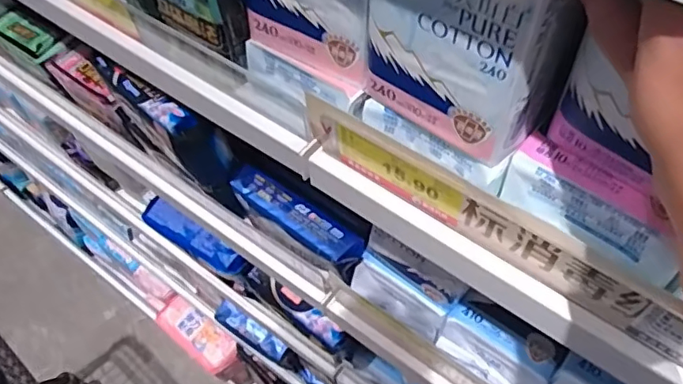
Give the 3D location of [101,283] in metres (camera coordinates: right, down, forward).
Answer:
(-0.762, 0.290, 1.793)

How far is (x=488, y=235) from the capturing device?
1.048 ft

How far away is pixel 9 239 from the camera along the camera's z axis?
2130mm

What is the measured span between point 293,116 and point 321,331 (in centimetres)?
35.3

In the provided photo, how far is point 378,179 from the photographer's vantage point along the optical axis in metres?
0.355

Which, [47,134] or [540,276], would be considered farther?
[47,134]

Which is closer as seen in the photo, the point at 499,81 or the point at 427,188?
the point at 499,81

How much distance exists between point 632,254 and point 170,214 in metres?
0.607

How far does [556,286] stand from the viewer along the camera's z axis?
1.012ft

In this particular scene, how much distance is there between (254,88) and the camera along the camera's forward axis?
15.86 inches

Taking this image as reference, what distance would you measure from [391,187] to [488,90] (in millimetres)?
113

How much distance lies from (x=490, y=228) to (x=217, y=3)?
21.2 cm

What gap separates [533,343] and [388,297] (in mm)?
141

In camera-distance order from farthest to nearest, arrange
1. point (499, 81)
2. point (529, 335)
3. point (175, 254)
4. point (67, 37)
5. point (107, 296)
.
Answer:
point (107, 296)
point (175, 254)
point (67, 37)
point (529, 335)
point (499, 81)

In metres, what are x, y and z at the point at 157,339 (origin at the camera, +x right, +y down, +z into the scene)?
(-0.545, 0.438, 1.672)

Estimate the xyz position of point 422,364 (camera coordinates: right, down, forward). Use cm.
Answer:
(8.1, 17.3, 55.1)

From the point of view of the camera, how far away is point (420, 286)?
49.4cm

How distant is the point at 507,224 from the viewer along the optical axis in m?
0.301

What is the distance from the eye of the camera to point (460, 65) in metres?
0.257

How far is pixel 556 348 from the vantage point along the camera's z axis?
0.463 meters

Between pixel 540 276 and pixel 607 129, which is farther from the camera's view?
pixel 540 276

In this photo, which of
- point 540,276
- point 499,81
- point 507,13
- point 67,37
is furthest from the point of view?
point 67,37

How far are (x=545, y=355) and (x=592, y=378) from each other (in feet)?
0.132
